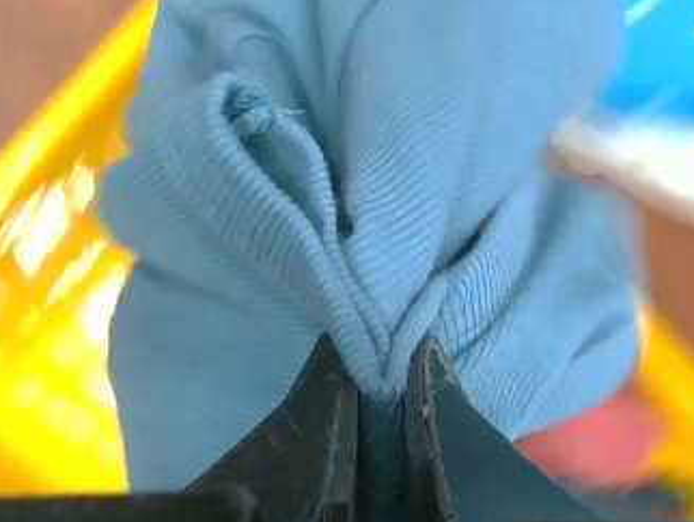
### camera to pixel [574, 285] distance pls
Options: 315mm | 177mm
177mm

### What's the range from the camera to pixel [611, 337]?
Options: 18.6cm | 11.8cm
18.6cm

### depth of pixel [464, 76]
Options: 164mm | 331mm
164mm

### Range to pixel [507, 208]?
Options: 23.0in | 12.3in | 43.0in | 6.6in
6.6in

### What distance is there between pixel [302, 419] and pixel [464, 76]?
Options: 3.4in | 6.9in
3.4in

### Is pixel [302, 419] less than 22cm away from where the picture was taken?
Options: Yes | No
Yes

